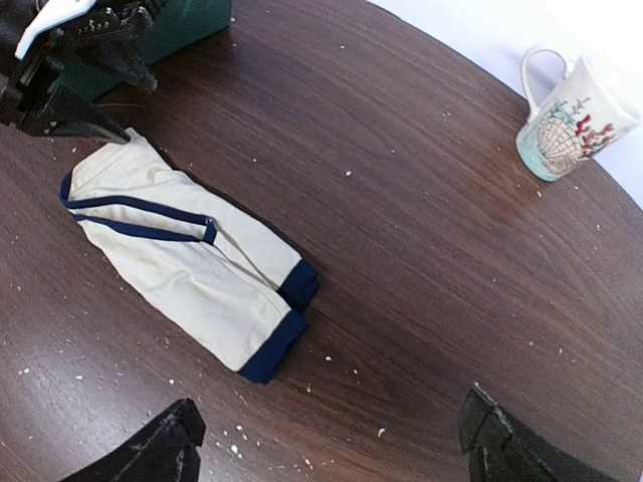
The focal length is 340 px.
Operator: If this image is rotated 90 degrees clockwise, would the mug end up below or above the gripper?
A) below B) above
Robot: A)
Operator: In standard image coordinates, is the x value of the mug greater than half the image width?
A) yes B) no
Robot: A)
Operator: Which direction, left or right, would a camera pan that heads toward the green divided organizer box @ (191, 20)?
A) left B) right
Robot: A)
